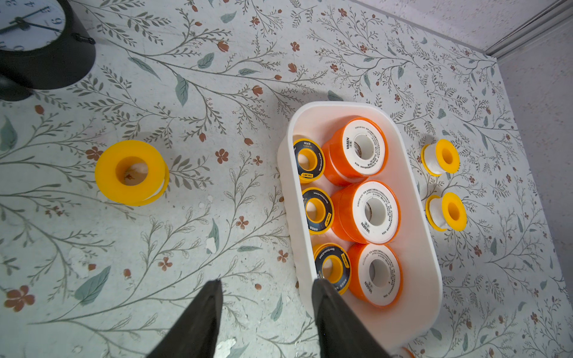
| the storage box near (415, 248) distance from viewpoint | 9.9 inches |
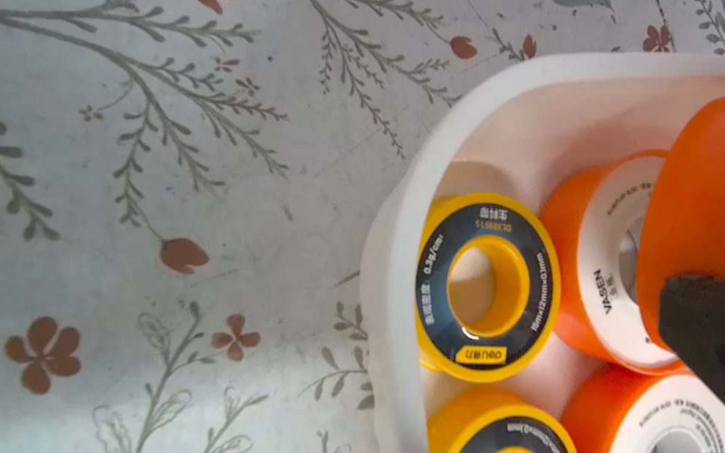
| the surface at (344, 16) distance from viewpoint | 6.3 inches |
